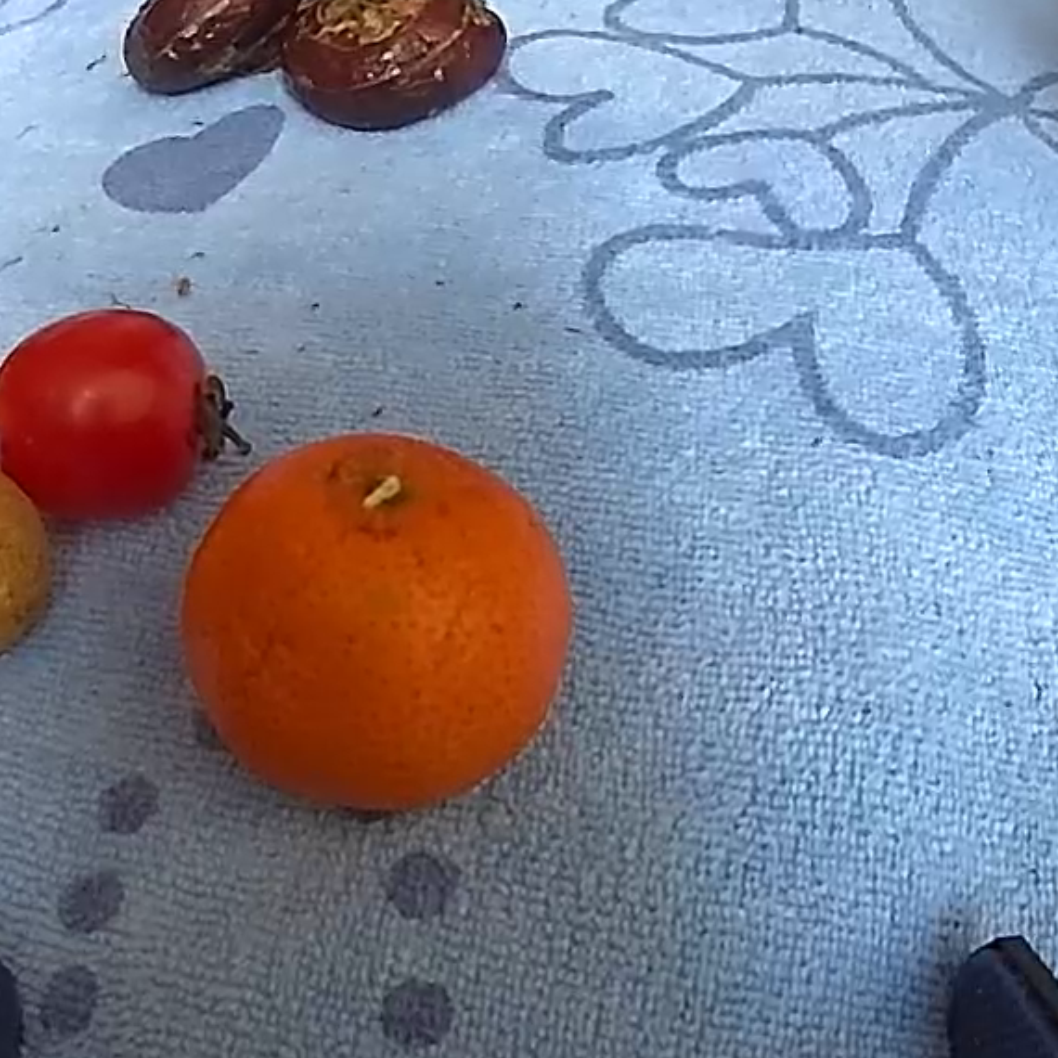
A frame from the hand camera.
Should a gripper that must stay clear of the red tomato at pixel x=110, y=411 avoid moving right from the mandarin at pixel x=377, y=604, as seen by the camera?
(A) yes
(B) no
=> B
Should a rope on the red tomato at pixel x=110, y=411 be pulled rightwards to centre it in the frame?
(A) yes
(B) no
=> A
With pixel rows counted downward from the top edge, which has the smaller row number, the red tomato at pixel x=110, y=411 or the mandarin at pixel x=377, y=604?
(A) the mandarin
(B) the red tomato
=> B
